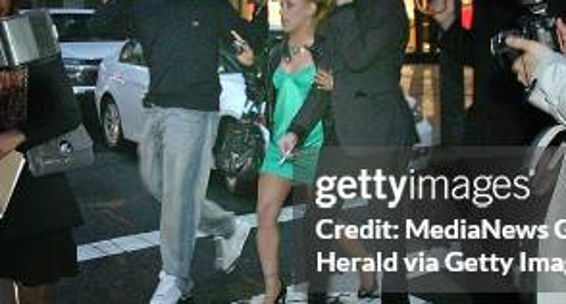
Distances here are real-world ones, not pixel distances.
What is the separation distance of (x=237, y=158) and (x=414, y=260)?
7.39ft

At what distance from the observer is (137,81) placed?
972 centimetres

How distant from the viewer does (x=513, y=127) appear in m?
4.24

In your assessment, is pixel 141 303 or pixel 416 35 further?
pixel 416 35

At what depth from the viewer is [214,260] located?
618cm

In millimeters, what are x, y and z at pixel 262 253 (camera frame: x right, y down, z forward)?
(-126, 599, 4808)

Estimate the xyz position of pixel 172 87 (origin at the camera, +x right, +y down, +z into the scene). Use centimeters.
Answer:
(-71, -41, 505)

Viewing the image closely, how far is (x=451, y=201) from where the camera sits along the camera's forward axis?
6.85m

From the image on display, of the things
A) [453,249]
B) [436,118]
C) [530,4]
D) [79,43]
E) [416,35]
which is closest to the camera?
[530,4]

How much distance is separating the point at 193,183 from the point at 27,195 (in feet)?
6.30

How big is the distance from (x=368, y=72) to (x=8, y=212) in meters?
2.15

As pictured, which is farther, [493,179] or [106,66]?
[106,66]

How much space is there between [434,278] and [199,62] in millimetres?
2198

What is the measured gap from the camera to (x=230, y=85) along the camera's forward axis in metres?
8.07

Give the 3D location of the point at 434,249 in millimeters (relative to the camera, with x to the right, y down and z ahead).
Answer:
(1098, 712, 6124)

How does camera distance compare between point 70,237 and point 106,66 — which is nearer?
point 70,237

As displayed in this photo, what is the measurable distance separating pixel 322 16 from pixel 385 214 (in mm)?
1272

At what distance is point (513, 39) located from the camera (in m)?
2.34

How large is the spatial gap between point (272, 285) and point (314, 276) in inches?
10.6

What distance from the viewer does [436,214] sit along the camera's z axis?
6898 mm

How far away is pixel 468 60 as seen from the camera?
458cm

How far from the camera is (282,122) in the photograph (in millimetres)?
4824

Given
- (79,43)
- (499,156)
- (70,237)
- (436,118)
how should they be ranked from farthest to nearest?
(79,43)
(436,118)
(499,156)
(70,237)
